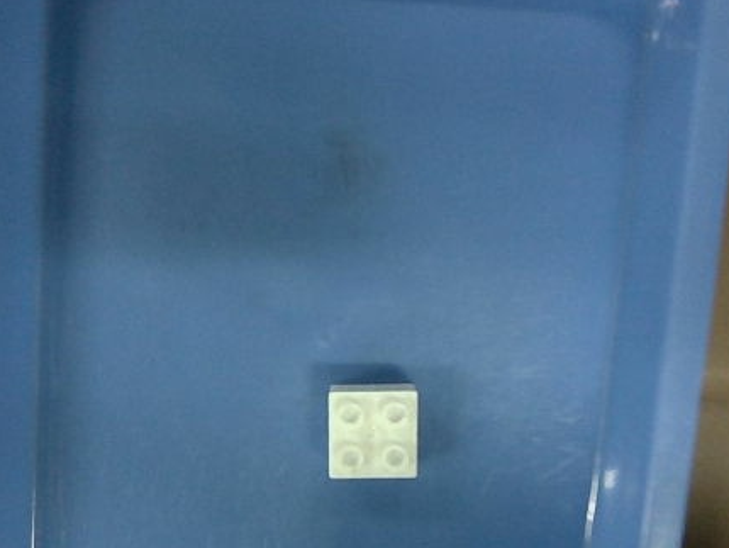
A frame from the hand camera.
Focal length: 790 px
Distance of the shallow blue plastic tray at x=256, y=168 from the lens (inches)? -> 11.5
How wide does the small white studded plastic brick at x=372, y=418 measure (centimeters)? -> 3.1
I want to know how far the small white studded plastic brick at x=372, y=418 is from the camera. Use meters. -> 0.282
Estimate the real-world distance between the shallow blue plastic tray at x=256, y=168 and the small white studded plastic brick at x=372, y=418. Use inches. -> 4.0
